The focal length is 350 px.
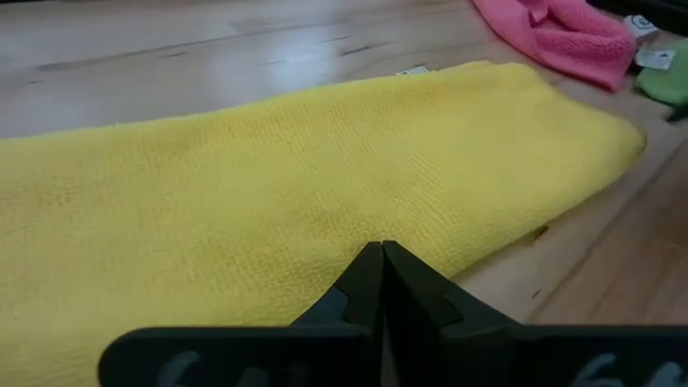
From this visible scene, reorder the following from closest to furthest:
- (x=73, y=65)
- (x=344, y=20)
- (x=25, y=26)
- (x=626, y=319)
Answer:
(x=626, y=319)
(x=73, y=65)
(x=25, y=26)
(x=344, y=20)

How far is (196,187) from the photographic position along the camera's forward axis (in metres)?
0.117

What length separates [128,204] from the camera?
110 millimetres

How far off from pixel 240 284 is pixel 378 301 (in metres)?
0.045

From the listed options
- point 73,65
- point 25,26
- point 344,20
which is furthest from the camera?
point 344,20

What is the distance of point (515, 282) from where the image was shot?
4.60 inches

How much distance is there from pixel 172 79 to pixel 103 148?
73 millimetres

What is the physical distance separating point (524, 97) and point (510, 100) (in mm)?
12

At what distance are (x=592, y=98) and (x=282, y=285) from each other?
23.4cm

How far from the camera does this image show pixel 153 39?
0.208m

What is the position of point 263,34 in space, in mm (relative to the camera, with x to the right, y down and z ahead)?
(-55, -108, 230)

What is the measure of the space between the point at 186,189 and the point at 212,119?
0.118 feet

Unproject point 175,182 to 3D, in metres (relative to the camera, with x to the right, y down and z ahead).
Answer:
(-0.058, -0.005, 0.118)

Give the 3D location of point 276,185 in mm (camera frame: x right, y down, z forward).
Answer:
(-24, -4, 121)

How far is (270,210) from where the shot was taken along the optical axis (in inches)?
4.47

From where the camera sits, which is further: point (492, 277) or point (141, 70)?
point (141, 70)

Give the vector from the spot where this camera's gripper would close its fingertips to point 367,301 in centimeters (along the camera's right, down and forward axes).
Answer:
(-0.6, 0.1, -4.2)

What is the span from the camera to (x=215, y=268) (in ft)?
0.323

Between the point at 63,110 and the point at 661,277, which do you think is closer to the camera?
the point at 661,277

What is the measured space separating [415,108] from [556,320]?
0.334 feet

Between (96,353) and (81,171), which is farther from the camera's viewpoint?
(81,171)

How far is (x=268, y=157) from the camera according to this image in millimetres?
130

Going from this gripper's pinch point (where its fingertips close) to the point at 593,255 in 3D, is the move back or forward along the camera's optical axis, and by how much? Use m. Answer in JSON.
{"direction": "forward", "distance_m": 0.019}

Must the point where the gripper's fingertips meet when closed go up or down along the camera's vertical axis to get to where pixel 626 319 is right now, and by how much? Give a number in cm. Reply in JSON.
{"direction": "down", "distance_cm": 2.1}

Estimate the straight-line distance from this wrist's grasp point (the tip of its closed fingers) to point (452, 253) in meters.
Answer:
0.024

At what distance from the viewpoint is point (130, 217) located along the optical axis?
0.107 m

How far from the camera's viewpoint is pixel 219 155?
128 mm
